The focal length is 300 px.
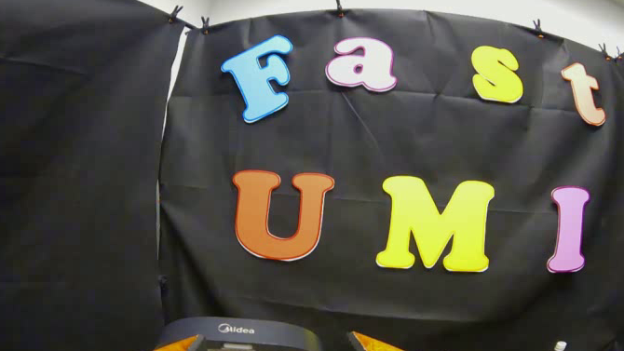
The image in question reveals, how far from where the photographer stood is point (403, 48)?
851mm

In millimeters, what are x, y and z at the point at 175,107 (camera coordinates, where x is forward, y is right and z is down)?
(996, -493, -299)

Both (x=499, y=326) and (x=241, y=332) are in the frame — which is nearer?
(x=241, y=332)

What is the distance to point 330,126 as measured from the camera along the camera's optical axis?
35.16 inches

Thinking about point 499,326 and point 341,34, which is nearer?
point 499,326

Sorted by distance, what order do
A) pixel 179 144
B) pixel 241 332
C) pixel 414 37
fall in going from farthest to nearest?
pixel 179 144, pixel 414 37, pixel 241 332

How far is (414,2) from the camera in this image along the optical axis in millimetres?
896

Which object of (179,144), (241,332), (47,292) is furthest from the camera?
(179,144)

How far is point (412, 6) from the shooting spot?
892mm

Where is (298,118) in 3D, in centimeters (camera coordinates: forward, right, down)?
(92.3, -4.0, -20.4)

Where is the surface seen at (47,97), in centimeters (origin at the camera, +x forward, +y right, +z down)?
(58.4, -75.5, -30.1)

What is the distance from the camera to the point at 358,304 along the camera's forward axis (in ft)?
2.535

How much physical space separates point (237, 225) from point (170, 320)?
1.653 ft

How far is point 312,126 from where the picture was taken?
0.908m

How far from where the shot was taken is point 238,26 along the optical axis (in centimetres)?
101.2

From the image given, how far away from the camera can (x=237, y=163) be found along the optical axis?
37.06 inches

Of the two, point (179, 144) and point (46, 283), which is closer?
point (46, 283)

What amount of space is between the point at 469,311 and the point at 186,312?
0.922m

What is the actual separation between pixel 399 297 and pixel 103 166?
996mm

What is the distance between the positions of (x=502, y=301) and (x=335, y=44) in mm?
1025

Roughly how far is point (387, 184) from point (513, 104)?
1.694 feet

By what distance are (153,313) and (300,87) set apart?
3.300ft

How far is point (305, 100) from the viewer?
0.919 meters
